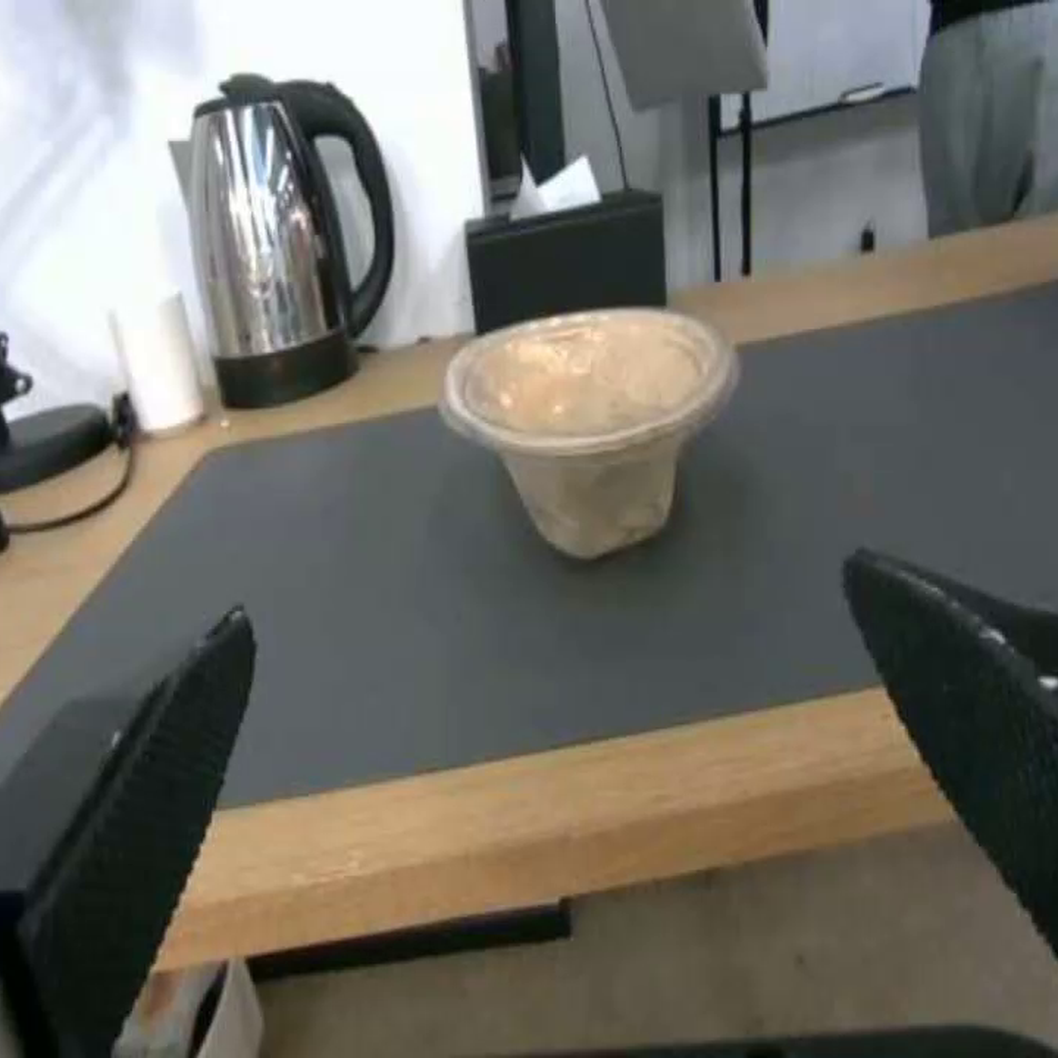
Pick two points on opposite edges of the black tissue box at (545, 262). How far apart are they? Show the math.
Physical size ≈ 19.7 cm
Opposite edges: (471, 274), (664, 244)
Apparent size = √((664 - 471)² + (274 - 244)²) = 195 px
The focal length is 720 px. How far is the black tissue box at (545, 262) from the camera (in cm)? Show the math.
Depth = focal length × physical size / apparent size = 720 × 19.7 / 195 = 72.7 cm
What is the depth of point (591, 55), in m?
2.83
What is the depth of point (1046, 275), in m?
0.64
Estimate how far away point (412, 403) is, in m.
0.64
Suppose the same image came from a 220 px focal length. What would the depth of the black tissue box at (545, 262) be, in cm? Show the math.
Depth = focal length × physical size / apparent size = 220 × 19.7 / 195 = 22.2 cm
